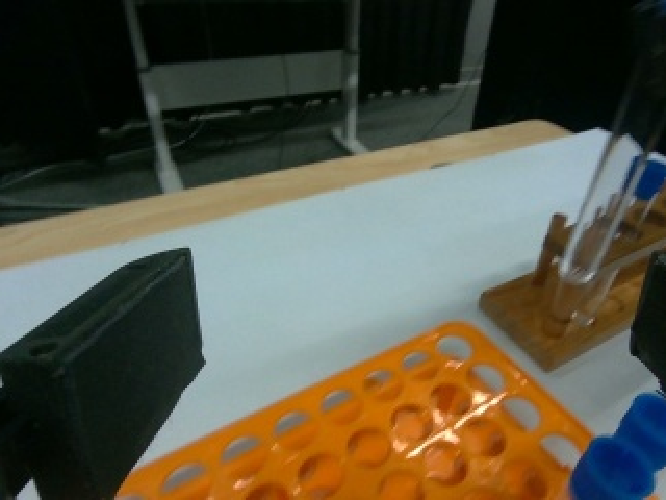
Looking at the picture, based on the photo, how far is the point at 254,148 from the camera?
1991 millimetres

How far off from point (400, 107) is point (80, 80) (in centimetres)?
151.6

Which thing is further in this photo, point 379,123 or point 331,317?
point 379,123

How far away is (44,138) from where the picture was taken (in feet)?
5.38

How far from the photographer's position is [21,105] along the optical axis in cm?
159.1

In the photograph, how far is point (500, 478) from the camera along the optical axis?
0.17 metres

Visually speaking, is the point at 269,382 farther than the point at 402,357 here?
Yes

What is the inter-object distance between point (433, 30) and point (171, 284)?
2.70 m

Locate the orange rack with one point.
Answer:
[390,415]

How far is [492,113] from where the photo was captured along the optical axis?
1.53 meters

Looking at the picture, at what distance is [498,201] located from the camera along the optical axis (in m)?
0.44

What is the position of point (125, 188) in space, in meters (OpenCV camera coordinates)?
(-0.750, -0.224, 1.717)

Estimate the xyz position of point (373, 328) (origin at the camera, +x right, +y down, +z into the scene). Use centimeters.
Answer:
(2.8, 5.3, 30.5)

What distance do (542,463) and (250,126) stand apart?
2153 mm

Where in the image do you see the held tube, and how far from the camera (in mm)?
(606, 205), 152 mm

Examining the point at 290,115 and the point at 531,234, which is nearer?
the point at 531,234

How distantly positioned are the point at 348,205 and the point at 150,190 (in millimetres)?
1460

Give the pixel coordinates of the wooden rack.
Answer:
(650,251)

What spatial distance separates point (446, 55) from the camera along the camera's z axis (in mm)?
2557

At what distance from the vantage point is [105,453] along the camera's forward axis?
0.06 metres
